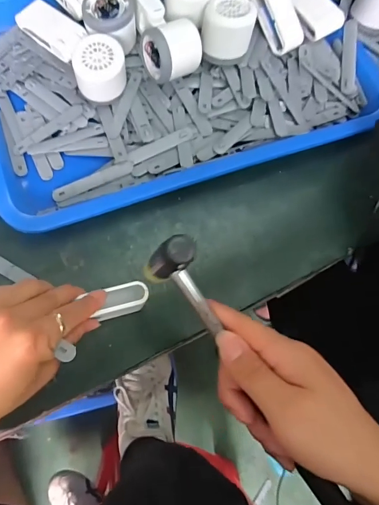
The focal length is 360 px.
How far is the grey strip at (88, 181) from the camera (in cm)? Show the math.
Edges: (52, 197), (132, 164)
True size ≈ 9.7 cm
Apparent size = √((132 - 52)² + (197 - 164)²) = 87 px
Distance = focal length · true size / apparent size = 360 · 9.7 / 87 = 40.1 cm
